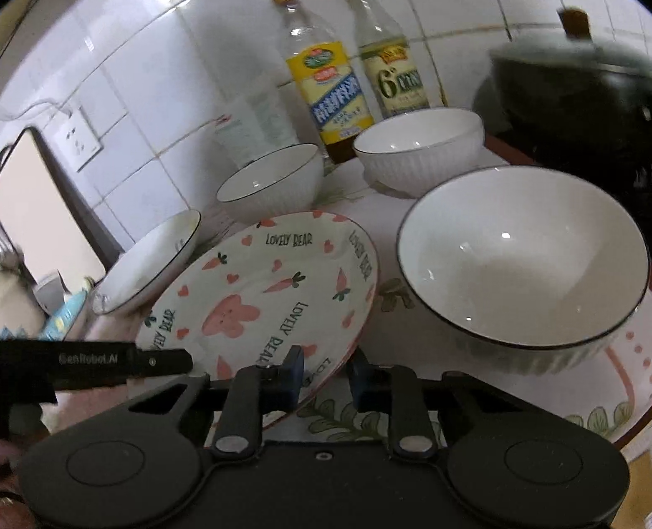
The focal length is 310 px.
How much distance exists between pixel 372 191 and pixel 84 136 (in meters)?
0.497

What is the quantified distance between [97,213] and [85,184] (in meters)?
0.068

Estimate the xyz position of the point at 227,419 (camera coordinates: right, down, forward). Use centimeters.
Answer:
(-2.3, 3.5, 6.3)

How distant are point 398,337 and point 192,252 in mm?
274

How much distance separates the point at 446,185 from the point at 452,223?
22mm

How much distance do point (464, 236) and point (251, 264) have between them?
164 millimetres

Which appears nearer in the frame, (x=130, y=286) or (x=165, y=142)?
(x=130, y=286)

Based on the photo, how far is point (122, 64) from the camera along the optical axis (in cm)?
33.7

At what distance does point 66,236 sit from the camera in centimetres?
45.9

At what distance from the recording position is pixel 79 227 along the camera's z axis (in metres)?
0.453

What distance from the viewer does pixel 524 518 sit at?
0.096 ft

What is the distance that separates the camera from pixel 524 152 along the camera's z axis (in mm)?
294

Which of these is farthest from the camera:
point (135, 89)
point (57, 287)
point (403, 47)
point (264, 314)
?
point (57, 287)

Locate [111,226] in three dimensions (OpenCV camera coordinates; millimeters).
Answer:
(-425, -82, 514)

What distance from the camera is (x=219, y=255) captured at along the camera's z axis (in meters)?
0.259

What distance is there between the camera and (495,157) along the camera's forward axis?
0.944 ft

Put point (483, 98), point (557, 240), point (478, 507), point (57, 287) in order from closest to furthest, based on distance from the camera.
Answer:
point (478, 507), point (557, 240), point (483, 98), point (57, 287)

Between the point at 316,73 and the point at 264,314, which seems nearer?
the point at 264,314

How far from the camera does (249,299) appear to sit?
229 millimetres

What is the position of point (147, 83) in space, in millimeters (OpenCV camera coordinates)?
(-273, -287, 367)

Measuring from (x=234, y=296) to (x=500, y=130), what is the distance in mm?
484

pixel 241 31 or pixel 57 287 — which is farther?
pixel 57 287

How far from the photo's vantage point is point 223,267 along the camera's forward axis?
0.255 meters
